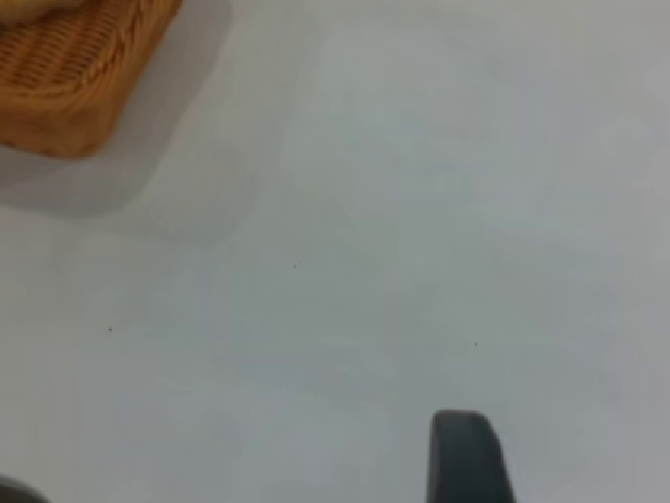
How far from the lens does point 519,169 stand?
530mm

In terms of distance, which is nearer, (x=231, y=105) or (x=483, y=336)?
(x=483, y=336)

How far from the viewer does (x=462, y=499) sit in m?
0.101

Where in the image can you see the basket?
(60,87)

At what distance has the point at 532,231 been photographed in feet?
1.668

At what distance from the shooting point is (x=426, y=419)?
1.461 ft

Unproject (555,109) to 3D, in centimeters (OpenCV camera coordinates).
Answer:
(13.6, -8.8, 55.6)

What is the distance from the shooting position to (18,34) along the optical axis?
0.530 meters

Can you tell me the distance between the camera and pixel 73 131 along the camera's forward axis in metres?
0.452

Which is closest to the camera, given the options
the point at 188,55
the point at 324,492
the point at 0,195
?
the point at 324,492

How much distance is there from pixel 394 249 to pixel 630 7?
257mm

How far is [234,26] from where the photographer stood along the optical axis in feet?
1.863

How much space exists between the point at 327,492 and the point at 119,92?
0.754ft

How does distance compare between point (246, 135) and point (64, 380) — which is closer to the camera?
point (64, 380)

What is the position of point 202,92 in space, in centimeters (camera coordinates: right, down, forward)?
(-8.1, -9.7, 53.8)

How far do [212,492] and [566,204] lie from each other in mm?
259

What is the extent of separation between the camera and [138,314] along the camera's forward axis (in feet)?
1.505

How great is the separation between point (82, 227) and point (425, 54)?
243mm
